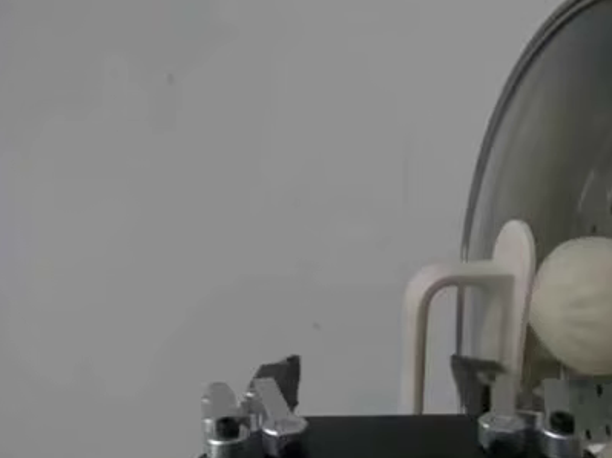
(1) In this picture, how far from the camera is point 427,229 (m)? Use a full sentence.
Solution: Judging by eye, point 427,229 is 0.467 metres from the camera.
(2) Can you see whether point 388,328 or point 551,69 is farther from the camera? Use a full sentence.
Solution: Between point 388,328 and point 551,69, the object deeper in the scene is point 388,328.
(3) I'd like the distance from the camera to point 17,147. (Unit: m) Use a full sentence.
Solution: In this image, the depth of point 17,147 is roughly 0.485 metres.
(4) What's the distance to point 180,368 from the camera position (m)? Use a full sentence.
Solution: Point 180,368 lies at roughly 0.499 metres from the camera.
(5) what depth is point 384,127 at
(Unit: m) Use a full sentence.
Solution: Along the camera's viewing axis, point 384,127 is 0.457 metres out.
